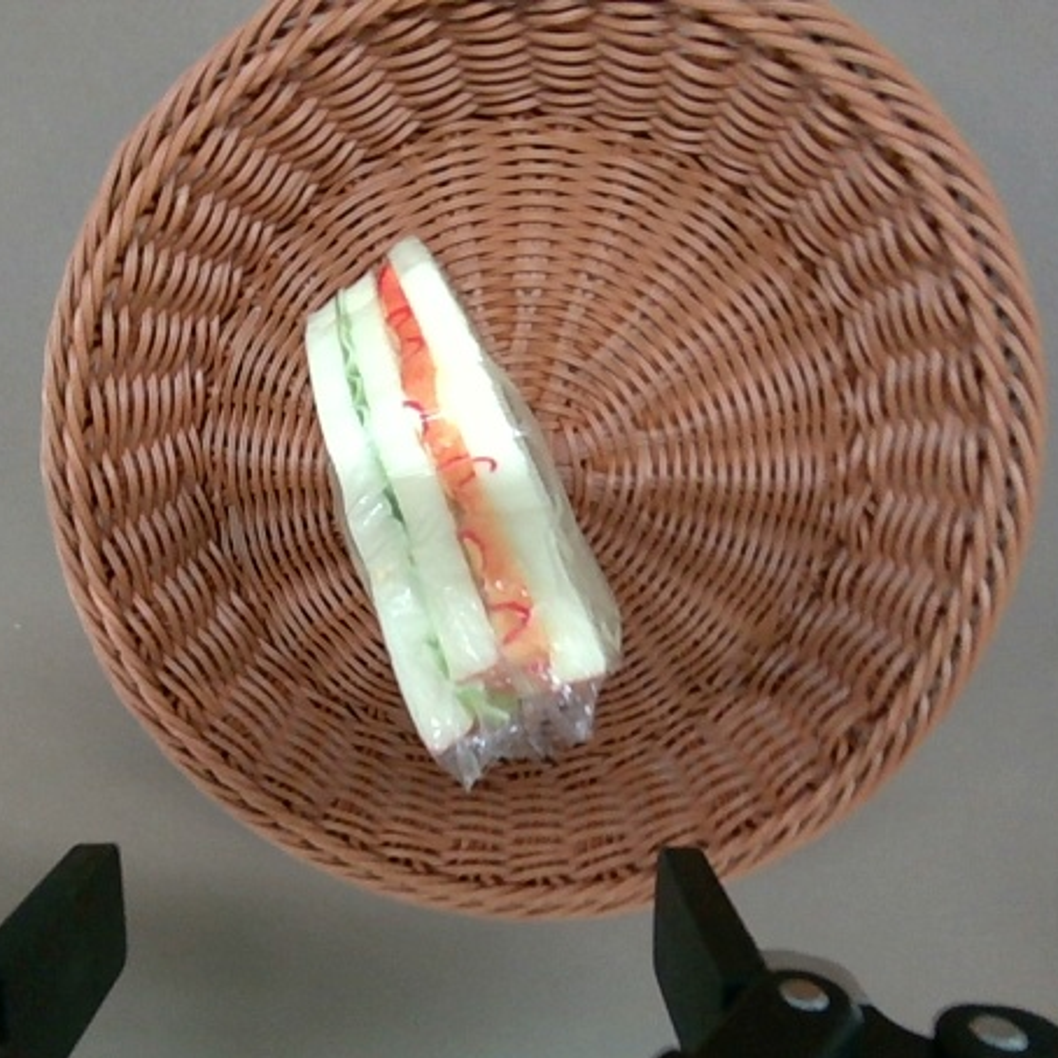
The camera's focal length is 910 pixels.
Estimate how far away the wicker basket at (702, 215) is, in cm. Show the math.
Physical size ≈ 29.0 cm
Opposite edges: (45, 457), (1040, 457)
Size in the image = 1040 - 45 = 995 px
Depth = focal length * physical size / size in the image = 910 * 29.0 / 995 = 26.5 cm
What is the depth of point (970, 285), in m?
0.24
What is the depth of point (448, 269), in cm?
29.3
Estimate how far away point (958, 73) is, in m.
0.28
